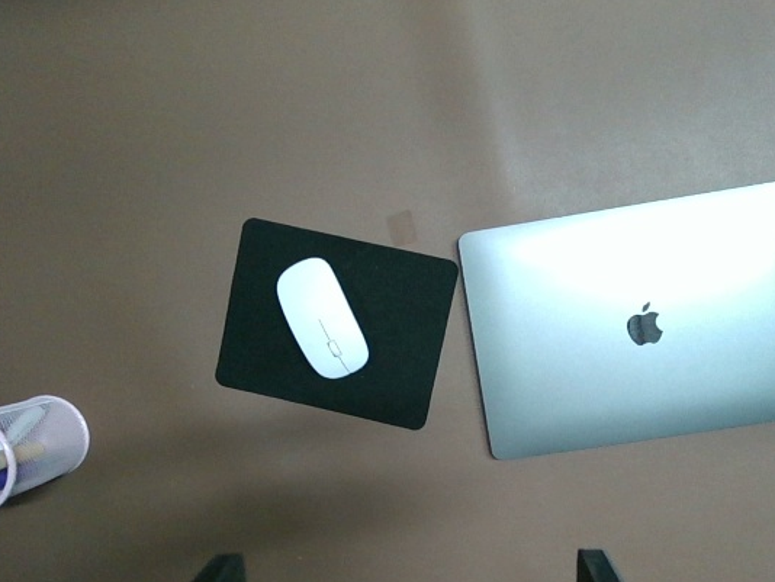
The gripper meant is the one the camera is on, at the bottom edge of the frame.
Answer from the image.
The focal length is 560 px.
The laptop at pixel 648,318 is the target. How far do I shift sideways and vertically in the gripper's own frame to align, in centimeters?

The sideways and vertical offset from the gripper's axis to the laptop at pixel 648,318 is 19 centimeters to the right and 6 centimeters up.

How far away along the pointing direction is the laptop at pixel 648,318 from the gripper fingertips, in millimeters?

The fingertips would come level with the laptop at pixel 648,318 after a forward move of 345 millimeters.

